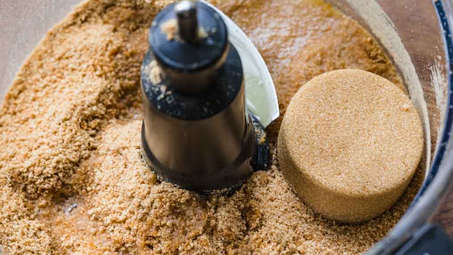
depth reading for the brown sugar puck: 18.2 inches
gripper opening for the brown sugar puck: 2.2 inches
